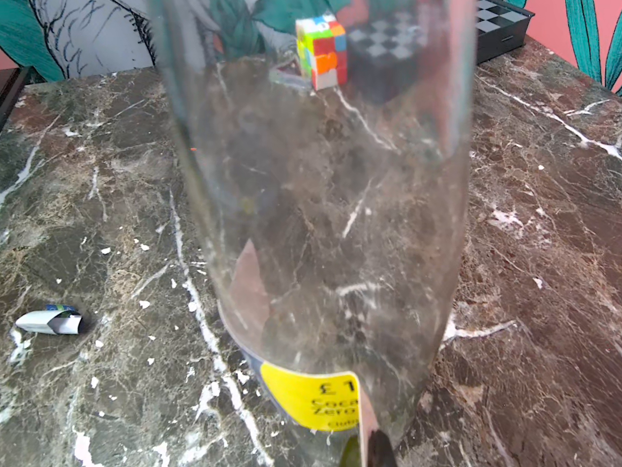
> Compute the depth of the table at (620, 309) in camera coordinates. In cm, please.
about 21.1 centimeters
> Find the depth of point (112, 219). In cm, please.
about 33.4 centimeters
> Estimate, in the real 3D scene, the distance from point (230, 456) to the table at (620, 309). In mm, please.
about 274 millimeters
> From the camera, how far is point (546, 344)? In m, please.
about 0.205 meters
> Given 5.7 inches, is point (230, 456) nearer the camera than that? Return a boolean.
false
